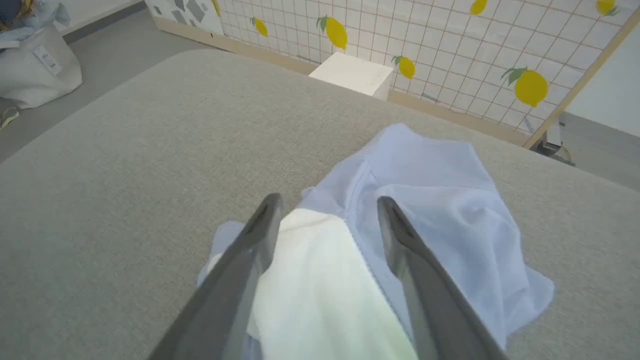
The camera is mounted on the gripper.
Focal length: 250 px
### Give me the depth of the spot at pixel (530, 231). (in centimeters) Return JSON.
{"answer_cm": 21.9}

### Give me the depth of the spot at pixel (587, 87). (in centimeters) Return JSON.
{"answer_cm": 71.2}

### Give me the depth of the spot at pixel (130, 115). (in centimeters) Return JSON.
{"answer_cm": 33.8}

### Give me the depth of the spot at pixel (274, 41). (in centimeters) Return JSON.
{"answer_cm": 98.9}

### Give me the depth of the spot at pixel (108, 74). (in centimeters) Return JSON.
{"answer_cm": 112.7}

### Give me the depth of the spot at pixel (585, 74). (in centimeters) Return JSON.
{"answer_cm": 55.4}

